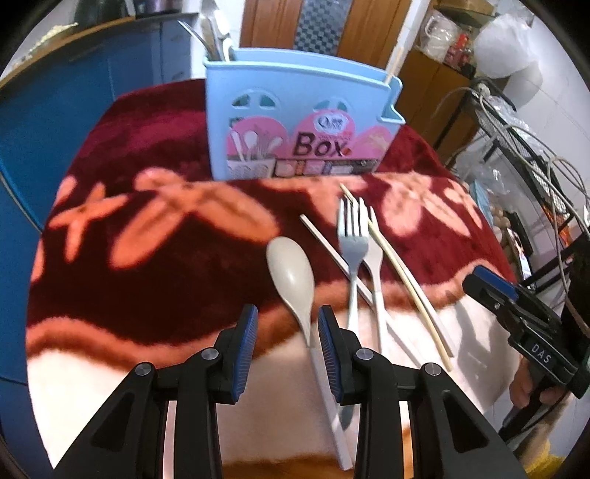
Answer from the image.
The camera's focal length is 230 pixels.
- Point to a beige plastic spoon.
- 293,275
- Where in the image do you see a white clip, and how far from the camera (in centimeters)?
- I can't spot any white clip.
